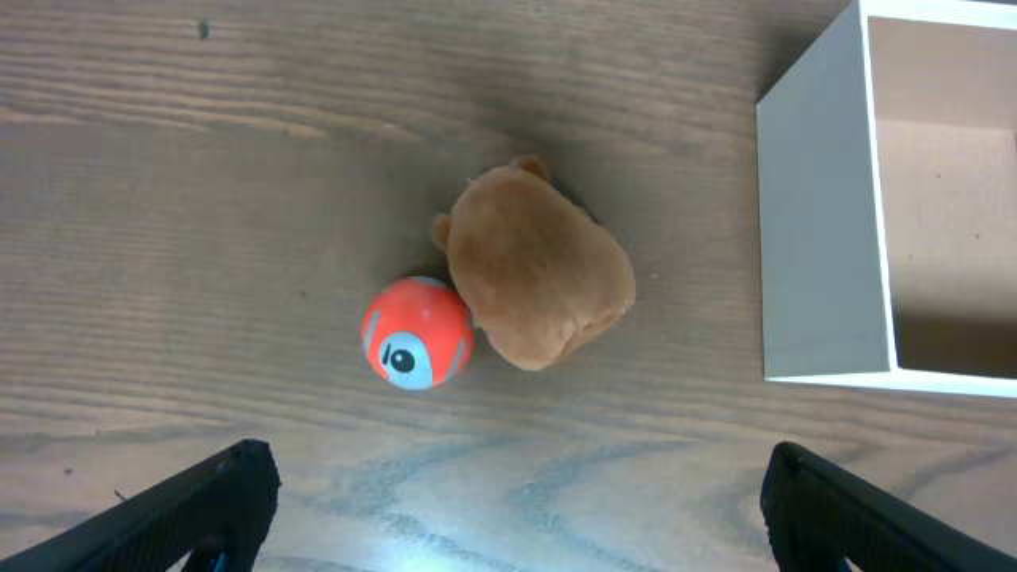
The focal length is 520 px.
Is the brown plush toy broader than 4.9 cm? yes
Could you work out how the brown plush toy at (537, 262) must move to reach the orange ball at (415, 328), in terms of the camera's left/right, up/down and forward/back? left by 5.9 cm; down by 3.1 cm; forward by 2.0 cm
